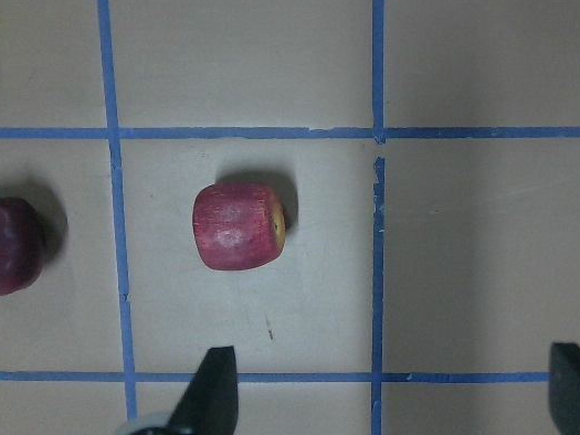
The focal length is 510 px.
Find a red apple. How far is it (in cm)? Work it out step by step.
Pixel: (238, 216)
Endpoints: (193, 226), (284, 226)
Apparent span = 284 − 193 = 91 px
Actual span ≈ 7.3 cm
Distance = focal length × actual span / apparent span = 510 × 7.3 / 91 = 40.9 cm
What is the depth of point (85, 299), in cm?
49.0
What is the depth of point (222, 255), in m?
0.412
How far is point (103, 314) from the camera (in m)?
0.492
